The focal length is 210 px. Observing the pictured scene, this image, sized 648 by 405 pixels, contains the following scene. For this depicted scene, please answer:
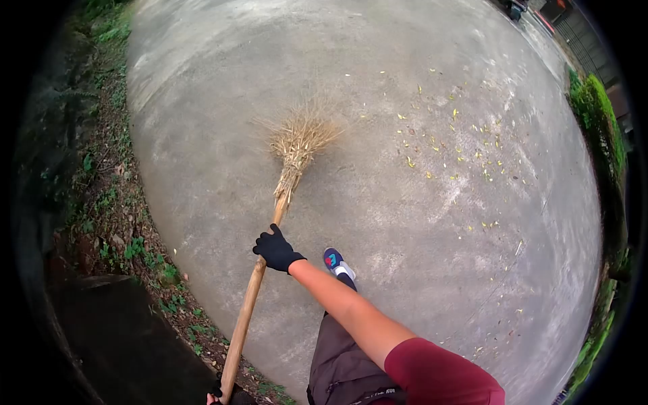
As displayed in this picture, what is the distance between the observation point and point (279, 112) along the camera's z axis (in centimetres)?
125.0

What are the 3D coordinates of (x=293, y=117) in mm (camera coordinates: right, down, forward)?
(-194, -502, 1201)

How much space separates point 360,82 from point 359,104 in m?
0.190

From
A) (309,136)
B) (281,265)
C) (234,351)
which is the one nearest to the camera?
(234,351)

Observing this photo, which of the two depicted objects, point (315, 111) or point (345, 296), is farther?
point (315, 111)

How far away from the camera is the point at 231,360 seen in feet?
1.060

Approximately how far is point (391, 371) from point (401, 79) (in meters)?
1.628

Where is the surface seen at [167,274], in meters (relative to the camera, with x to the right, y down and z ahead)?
(-1.143, 0.546, 1.112)

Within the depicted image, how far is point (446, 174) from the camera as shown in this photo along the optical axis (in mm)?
1223

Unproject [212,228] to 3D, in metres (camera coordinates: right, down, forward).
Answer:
(-0.730, 0.193, 1.204)

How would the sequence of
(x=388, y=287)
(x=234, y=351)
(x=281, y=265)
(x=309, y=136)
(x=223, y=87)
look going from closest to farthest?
(x=234, y=351) → (x=281, y=265) → (x=309, y=136) → (x=388, y=287) → (x=223, y=87)

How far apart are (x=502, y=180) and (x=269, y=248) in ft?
5.766

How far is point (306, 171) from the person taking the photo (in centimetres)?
123.1

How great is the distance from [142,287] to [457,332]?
8.166ft

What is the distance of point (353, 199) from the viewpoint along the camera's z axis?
1.212 meters

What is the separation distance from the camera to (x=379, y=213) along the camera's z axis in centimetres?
119.7

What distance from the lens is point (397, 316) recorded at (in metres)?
1.133

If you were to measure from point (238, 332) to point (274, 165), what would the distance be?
999 millimetres

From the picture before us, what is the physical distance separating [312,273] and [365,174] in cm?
90.0

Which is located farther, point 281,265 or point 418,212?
point 418,212

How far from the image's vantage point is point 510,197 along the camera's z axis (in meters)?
1.206

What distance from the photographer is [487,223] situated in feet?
3.877

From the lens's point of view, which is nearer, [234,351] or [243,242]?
[234,351]
